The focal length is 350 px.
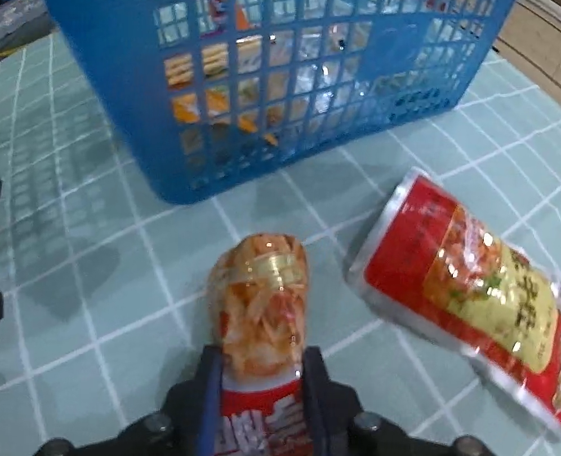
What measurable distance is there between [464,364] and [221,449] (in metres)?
0.113

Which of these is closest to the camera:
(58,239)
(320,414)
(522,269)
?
(320,414)

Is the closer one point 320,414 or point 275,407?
point 320,414

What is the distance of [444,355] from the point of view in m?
0.138

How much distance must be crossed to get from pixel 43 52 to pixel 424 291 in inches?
18.67

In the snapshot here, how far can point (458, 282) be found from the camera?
140 mm

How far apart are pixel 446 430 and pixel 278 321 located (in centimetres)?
9.2

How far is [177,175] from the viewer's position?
15.2cm

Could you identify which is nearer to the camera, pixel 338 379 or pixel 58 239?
pixel 338 379

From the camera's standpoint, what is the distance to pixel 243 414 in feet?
0.340

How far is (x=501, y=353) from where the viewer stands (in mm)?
127

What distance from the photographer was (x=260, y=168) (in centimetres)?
18.3

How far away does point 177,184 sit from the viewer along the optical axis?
0.158 meters

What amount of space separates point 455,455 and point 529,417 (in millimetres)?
105

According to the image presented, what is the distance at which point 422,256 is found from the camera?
0.480ft

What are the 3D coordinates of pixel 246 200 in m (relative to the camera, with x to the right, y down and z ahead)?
(-0.017, -0.015, 0.181)

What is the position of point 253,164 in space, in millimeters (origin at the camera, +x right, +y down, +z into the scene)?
(-14, -33, 178)

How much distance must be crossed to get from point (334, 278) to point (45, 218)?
0.564ft

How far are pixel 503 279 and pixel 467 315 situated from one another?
0.029 meters

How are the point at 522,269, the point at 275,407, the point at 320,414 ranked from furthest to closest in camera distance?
the point at 522,269, the point at 275,407, the point at 320,414

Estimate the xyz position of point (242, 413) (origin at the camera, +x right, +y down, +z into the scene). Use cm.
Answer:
(-1.2, 6.2, 10.4)

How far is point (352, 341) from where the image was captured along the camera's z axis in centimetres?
14.1
